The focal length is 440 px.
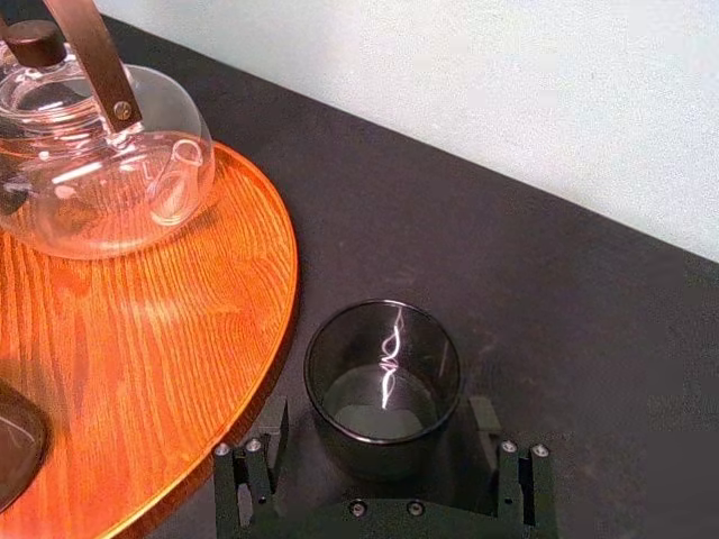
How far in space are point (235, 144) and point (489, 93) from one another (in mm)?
213

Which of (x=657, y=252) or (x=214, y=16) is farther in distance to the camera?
(x=214, y=16)

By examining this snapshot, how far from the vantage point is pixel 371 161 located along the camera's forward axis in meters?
0.367

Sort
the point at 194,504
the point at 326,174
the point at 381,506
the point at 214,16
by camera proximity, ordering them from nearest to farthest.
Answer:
the point at 381,506 < the point at 194,504 < the point at 326,174 < the point at 214,16

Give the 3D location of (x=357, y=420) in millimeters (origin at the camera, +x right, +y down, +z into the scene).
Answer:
(-2, 73, 224)

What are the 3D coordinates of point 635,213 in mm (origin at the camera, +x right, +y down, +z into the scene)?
(197, -45, 317)

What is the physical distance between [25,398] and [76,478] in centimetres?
5.0

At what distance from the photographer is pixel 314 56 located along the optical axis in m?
0.401

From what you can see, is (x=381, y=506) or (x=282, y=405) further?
(x=282, y=405)

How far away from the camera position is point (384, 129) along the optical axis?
397 millimetres

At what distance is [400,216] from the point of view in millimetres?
324

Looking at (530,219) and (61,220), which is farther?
(530,219)

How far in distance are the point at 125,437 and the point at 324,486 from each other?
10.2 cm

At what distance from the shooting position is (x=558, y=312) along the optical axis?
0.270m

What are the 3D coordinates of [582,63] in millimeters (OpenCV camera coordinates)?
(139, -134, 276)

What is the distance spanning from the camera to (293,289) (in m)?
0.267

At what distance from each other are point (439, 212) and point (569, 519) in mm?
206

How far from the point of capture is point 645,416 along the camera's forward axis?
0.229 meters

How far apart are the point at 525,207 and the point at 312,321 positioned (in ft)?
0.599

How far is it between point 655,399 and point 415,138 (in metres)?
0.267

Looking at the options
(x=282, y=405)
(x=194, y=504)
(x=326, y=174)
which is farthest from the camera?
(x=326, y=174)

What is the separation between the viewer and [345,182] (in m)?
0.349

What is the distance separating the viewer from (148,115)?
0.255 m
